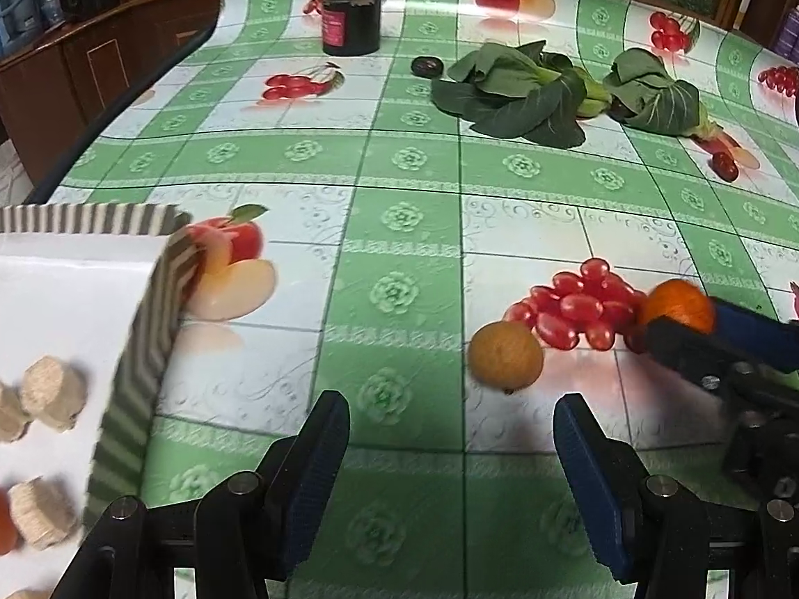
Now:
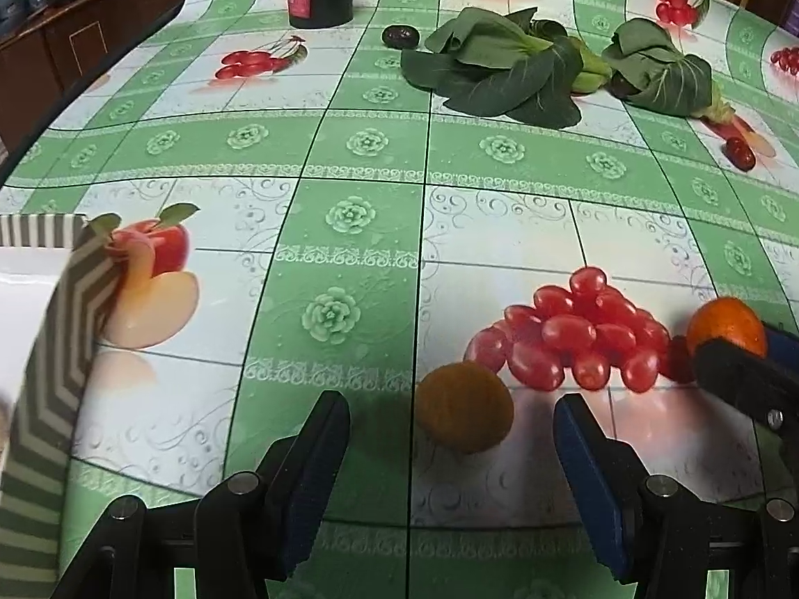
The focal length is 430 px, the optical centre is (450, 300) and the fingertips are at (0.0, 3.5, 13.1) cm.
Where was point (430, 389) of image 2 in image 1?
[476, 347]
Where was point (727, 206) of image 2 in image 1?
[712, 212]
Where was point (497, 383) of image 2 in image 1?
[528, 341]
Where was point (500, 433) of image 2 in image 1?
[532, 379]
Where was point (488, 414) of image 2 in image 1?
[522, 365]
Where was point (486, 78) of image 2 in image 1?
[505, 106]
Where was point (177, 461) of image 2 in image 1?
[264, 409]
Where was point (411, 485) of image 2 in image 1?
[465, 420]
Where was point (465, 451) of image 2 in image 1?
[506, 393]
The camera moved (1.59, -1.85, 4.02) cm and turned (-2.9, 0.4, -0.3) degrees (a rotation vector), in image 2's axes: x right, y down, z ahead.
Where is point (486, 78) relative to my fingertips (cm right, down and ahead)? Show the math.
In image 1: (505, 106)
Lens distortion: too large to triangulate
Depth by eye ≈ 23.2 cm
Right of the camera ≈ 2.1 cm
Down from the camera ≈ -13.2 cm
Offset = (right, down, depth) − fingertips = (2.1, -13.2, 23.2) − (0.0, 3.5, 13.1) = (2.1, -16.7, 10.1) cm
Between the fingers? no
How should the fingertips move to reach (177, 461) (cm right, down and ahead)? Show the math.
In image 1: (264, 409)
Lens distortion: too large to triangulate
Depth by eye ≈ 11.2 cm
Right of the camera ≈ -8.9 cm
Down from the camera ≈ 5.3 cm
Offset = (right, down, depth) − fingertips = (-8.9, 5.3, 11.2) − (0.0, 3.5, 13.1) = (-8.9, 1.8, -1.9) cm
Between the fingers? no
